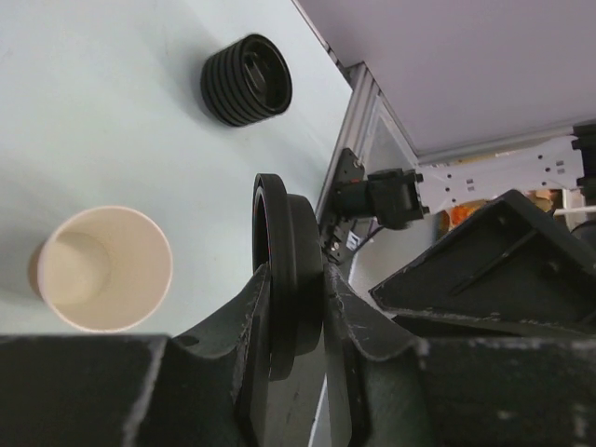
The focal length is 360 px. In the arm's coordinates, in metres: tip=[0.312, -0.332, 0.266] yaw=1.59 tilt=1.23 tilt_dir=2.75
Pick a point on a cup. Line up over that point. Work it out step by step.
Cup: pixel (104, 264)
Spot straight below the gripper: (83, 279)
Gap right in the picture ≈ 0.016 m
Gap up in the picture ≈ 0.014 m
Picture right, in the arm's axes = (cos(yaw), sin(yaw)) = (cos(1.59), sin(1.59)) = (-0.019, 1.000)
Picture up, in the arm's axes = (-sin(yaw), cos(yaw)) = (-1.000, -0.019)
Move = gap right × picture right + gap up × picture up = 0.016 × (-0.019, 1.000) + 0.014 × (-1.000, -0.019) = (-0.014, 0.016) m
Target = tip + move = (0.312, -0.332) + (-0.014, 0.016) = (0.298, -0.316) m
Distance to move = √((-0.014)² + 0.016²) = 0.021 m
Lined up already (within 0.02 m)? 0.021 ≥ 0.02, so no
